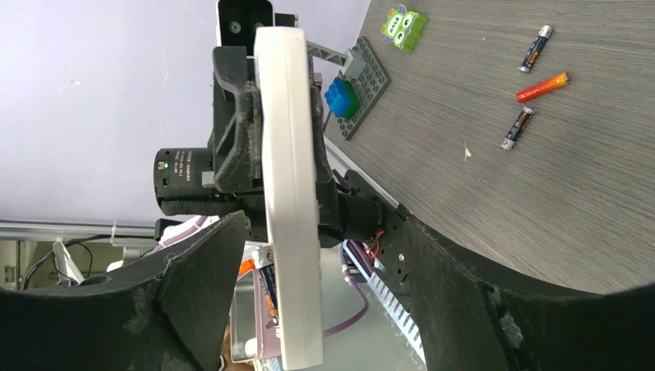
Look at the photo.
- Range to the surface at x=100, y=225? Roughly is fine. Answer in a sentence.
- From where the picture was taken, the surface at x=100, y=225 is about 64 cm away.
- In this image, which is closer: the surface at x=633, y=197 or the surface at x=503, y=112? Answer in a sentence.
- Of the surface at x=633, y=197 and the surface at x=503, y=112, the lower depth value goes to the surface at x=633, y=197.
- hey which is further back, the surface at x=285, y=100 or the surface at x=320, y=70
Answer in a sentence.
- As for the surface at x=285, y=100 and the surface at x=320, y=70, the farther away is the surface at x=320, y=70.
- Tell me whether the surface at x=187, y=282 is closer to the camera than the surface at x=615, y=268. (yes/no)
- Yes.
